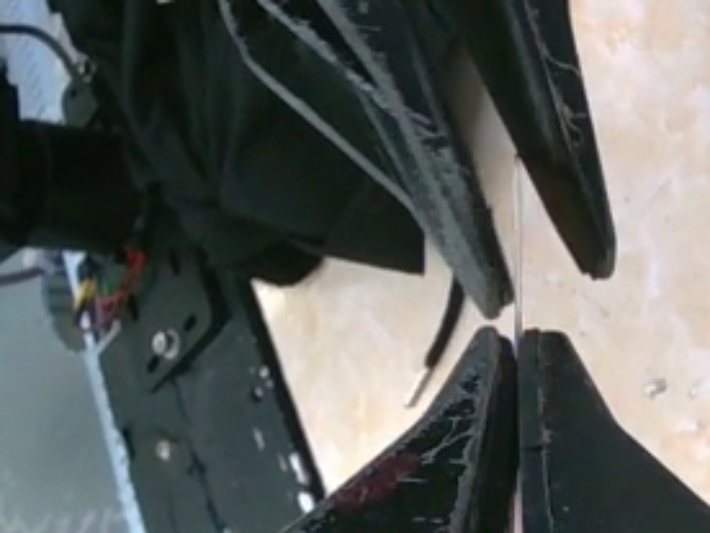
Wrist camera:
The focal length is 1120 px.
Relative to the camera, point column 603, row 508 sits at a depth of 8.5 cm.
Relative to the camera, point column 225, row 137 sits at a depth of 42.5 cm.
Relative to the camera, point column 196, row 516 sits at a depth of 53.8 cm.
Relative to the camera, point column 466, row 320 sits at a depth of 42.5 cm.
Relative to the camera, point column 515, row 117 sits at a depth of 17.5 cm.
